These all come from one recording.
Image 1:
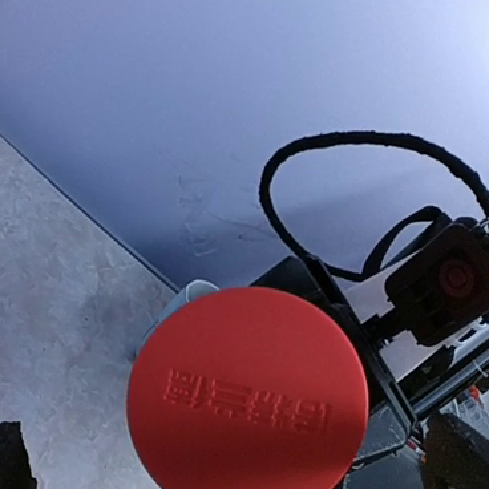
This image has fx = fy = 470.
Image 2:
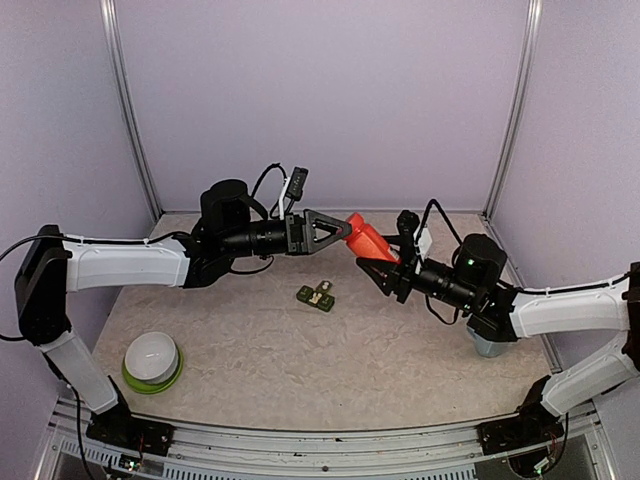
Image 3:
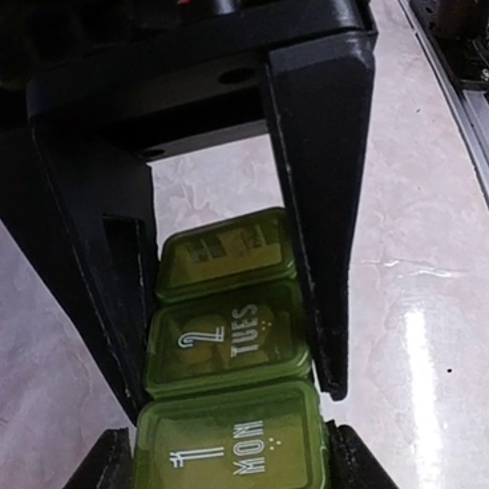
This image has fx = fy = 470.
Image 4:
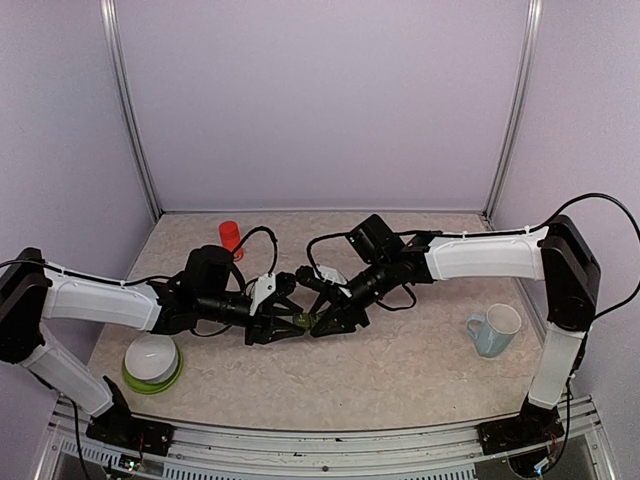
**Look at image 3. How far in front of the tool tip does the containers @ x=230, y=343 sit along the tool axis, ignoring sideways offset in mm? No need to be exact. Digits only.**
18

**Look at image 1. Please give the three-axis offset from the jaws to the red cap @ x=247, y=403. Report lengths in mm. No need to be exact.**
right by 4, up by 14 and forward by 1

